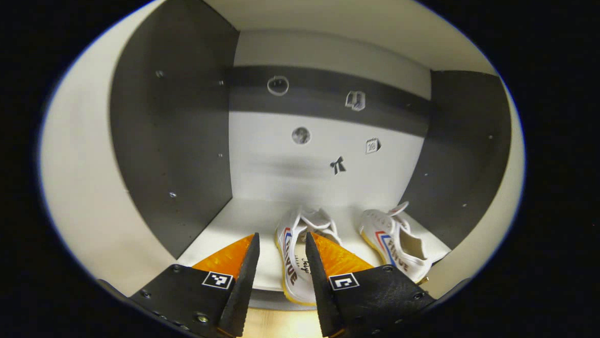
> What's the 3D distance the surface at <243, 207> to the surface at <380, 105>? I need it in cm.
40.5
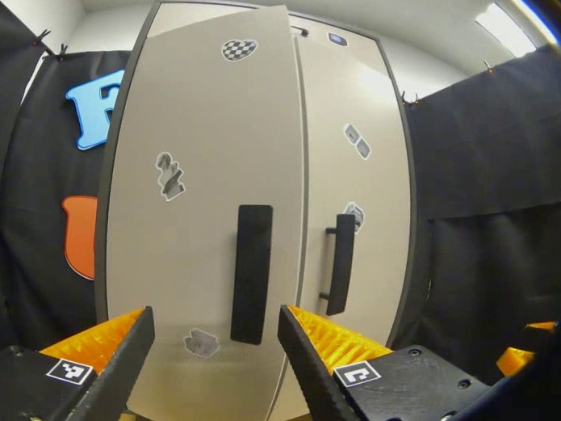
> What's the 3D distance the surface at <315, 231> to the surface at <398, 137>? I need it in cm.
26.2
